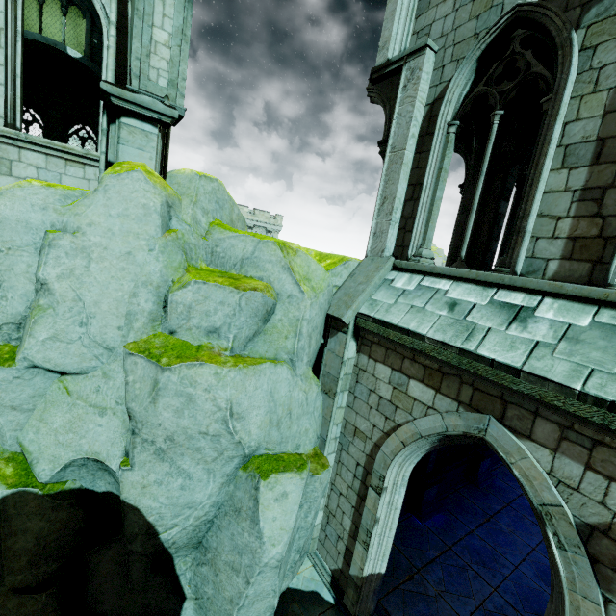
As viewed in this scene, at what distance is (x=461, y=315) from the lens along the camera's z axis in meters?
5.11

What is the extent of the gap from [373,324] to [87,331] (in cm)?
509

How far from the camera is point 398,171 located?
21.9ft

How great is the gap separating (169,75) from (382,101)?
4741 mm

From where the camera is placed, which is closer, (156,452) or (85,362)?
(156,452)

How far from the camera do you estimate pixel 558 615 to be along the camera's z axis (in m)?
3.86

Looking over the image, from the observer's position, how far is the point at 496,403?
4512 mm

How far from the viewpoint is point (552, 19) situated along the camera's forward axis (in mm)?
4680

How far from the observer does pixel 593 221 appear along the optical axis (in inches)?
168

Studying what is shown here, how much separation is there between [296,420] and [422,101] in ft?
23.0

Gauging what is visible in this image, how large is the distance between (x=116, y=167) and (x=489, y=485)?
14840 millimetres

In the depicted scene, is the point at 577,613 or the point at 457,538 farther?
the point at 457,538

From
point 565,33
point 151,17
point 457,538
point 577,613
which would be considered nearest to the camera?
point 577,613

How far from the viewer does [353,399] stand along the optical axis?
6.90 m

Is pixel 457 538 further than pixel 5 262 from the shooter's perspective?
Yes

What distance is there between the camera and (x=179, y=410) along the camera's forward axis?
4.55 meters

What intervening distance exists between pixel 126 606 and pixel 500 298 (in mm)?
8407

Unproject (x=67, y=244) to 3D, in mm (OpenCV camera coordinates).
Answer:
(-3804, -999, 4879)

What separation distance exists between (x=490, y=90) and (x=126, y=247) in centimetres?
697

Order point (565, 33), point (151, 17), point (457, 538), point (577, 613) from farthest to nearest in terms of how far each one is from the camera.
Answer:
point (457, 538) → point (151, 17) → point (565, 33) → point (577, 613)

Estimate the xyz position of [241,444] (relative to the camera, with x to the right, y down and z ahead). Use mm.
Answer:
(-1039, 2116, 4785)

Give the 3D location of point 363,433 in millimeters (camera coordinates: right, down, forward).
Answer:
(1190, 2702, 6625)

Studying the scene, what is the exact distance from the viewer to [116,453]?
16.5 ft
